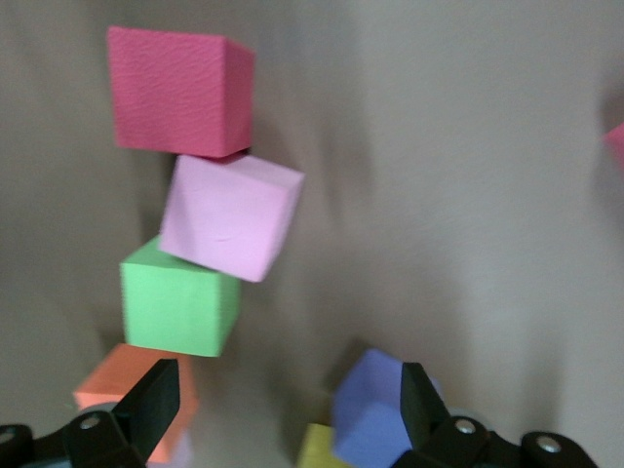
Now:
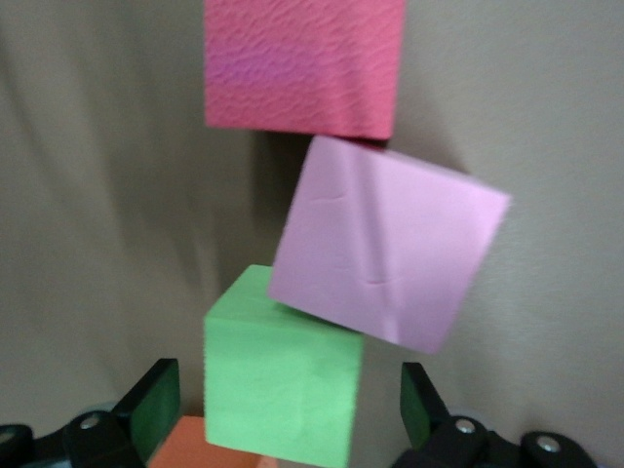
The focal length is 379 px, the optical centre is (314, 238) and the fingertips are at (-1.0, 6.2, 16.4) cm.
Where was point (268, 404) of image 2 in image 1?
[166, 317]
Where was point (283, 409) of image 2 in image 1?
[175, 319]
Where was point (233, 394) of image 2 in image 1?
[144, 311]
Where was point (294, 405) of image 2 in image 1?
[182, 316]
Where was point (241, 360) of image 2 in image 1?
[146, 289]
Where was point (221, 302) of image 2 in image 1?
[134, 253]
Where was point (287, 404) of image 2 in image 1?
[178, 316]
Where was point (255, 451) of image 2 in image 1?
[162, 349]
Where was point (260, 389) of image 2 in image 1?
[161, 307]
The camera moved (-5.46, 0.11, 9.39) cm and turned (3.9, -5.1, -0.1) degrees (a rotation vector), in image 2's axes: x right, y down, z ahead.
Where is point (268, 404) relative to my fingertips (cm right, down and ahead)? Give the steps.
Match in image 1: (166, 317)
Lens distortion: small
With the camera's turn undone = (166, 317) rotated by (-3.9, 5.1, 0.1) degrees = (201, 341)
Shift in x = 201 − 268 = -67 px
Pixels from centre = 201 − 314 = -113 px
Depth = (focal length × move right − pixels from centre × move ahead) / shift = (379 × (-5.46) − (-113) × 9.39) / (-67) = (-2069.34 − (-1061.07)) / (-67) = -1008.27 / (-67) = 15.0 cm
Right of the camera = (x − centre x) × depth / focal length = (268 − 314) × 15.0 / 379 = -1.8 cm
Down from the camera = (y − centre y) × depth / focal length = (404 − 238) × 15.0 / 379 = 6.6 cm
Offset = (right, down, depth) − fingertips = (-1.8, 6.6, 15.0) − (-1.0, 6.2, 16.4) = (-0.8, 0.4, -1.4) cm
Is that point where the fingertips would close? yes
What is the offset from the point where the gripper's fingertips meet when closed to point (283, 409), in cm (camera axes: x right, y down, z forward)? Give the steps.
Match in image 1: (175, 319)
Lens distortion: small
With the camera's turn undone = (175, 319) rotated by (-3.9, 5.1, 0.1) degrees = (210, 344)
Shift in x = 210 − 283 = -73 px
Pixels from centre = 210 − 314 = -104 px
Depth = (focal length × move right − pixels from centre × move ahead) / shift = (379 × (-5.46) − (-104) × 9.39) / (-73) = (-2069.34 − (-976.56)) / (-73) = -1092.78 / (-73) = 15.0 cm
Right of the camera = (x − centre x) × depth / focal length = (283 − 314) × 15.0 / 379 = -1.2 cm
Down from the camera = (y − centre y) × depth / focal length = (409 − 238) × 15.0 / 379 = 6.8 cm
Offset = (right, down, depth) − fingertips = (-1.2, 6.8, 15.0) − (-1.0, 6.2, 16.4) = (-0.2, 0.6, -1.4) cm
Is that point where the fingertips would close? yes
